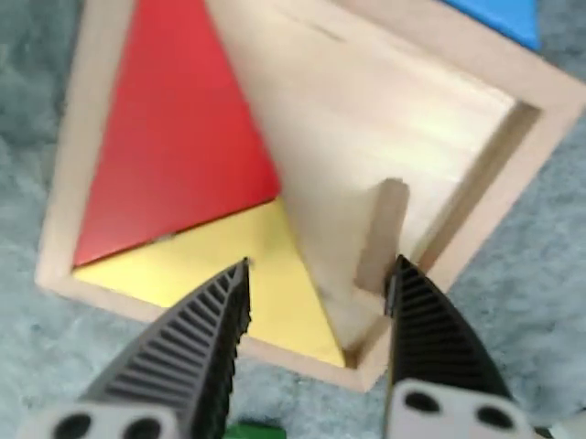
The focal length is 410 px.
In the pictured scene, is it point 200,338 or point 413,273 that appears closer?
point 200,338

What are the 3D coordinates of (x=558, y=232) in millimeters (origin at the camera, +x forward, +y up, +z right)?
(138, -4, 89)

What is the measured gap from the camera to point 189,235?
0.13 metres

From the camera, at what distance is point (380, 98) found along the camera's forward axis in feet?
0.38

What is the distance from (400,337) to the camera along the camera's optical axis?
0.305ft

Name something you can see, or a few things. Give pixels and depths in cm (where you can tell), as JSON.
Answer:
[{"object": "tray", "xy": [486, 73], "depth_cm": 10.7}, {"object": "yellow triangle", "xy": [252, 283]}, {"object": "red triangle", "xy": [183, 147], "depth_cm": 11.7}]

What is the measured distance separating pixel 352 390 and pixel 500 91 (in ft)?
0.40

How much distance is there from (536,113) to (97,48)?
0.378ft

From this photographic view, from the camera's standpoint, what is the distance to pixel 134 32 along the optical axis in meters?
0.10

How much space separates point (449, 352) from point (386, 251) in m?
0.05

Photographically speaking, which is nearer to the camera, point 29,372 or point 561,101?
point 561,101

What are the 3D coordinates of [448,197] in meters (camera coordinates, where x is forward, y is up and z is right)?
(0.128, 0.007, 0.049)

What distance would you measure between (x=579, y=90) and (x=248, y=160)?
89 millimetres

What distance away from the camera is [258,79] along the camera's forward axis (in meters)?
0.11

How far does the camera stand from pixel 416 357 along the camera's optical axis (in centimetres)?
8.6

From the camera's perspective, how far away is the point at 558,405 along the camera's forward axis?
17.2 centimetres

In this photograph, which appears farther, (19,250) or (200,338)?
(19,250)

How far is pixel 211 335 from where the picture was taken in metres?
0.10
